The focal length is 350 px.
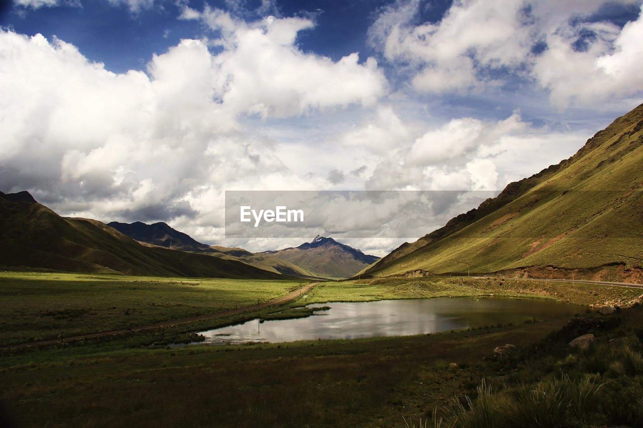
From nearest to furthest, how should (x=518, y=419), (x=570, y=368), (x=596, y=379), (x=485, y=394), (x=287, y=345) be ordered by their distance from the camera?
(x=518, y=419) → (x=485, y=394) → (x=596, y=379) → (x=570, y=368) → (x=287, y=345)

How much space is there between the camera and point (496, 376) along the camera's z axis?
1783 cm

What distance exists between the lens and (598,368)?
11.7m

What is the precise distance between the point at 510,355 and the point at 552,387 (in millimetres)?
16610

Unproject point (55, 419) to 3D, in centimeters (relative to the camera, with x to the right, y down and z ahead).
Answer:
(-1141, 884, 1497)

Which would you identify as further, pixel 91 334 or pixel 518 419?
pixel 91 334

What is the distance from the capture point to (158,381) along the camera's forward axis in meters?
22.0

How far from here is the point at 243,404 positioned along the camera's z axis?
52.9ft

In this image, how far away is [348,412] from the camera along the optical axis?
48.9ft

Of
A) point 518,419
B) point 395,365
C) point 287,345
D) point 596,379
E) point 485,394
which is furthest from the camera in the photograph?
point 287,345

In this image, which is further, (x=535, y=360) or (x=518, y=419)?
(x=535, y=360)

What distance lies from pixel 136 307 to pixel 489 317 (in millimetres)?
64231

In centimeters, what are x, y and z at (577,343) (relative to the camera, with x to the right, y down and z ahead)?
(1327, 672, 1808)

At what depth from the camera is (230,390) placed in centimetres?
1894

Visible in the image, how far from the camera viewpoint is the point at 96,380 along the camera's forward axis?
906 inches

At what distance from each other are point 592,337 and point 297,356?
21.0 metres

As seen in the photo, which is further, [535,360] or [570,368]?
[535,360]

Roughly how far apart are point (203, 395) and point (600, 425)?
55.9ft

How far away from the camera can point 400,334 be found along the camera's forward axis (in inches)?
1804

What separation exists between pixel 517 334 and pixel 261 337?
3144 centimetres

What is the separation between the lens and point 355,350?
32125mm

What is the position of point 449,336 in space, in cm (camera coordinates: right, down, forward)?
(1416, 1352, 3847)

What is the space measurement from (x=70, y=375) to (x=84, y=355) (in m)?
10.4
